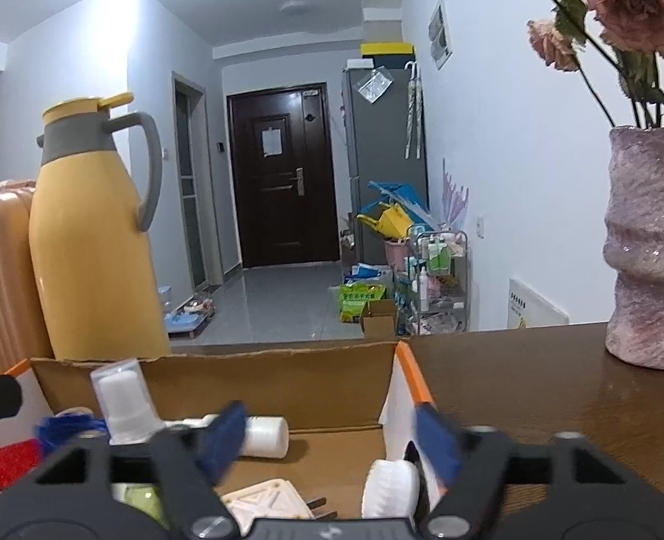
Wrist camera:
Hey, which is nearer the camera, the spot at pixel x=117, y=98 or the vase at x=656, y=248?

The vase at x=656, y=248

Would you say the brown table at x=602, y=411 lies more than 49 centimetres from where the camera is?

Nope

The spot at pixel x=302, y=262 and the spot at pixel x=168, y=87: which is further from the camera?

The spot at pixel x=302, y=262

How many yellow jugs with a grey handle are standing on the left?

There is one yellow jug with a grey handle.

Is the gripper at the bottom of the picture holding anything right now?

No, the gripper doesn't appear to be holding anything.

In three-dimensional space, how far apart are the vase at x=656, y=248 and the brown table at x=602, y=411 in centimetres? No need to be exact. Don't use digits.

Sixteen centimetres

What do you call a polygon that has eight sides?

A polygon with eight sides is called an octagon.

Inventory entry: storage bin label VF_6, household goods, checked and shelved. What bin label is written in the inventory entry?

VF_6

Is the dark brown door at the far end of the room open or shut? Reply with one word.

Shut

